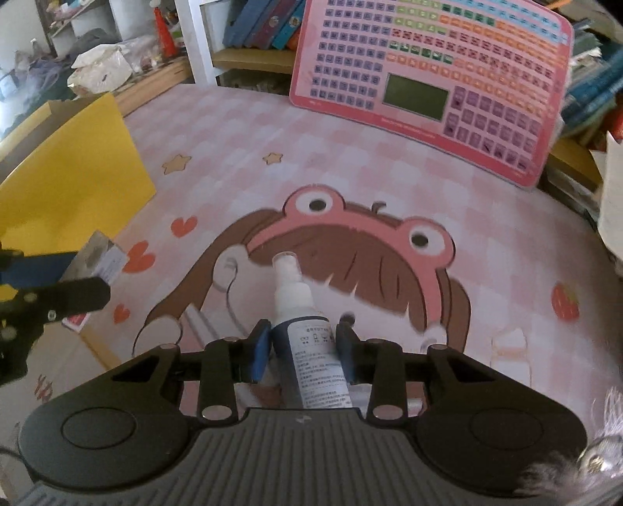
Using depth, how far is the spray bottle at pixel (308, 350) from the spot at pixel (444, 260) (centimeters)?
About 13.7cm
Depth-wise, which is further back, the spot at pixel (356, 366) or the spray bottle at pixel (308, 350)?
The spray bottle at pixel (308, 350)
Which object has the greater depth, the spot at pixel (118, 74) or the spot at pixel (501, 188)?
The spot at pixel (118, 74)
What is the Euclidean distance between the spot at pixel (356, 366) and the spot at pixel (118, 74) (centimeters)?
About 58.6cm
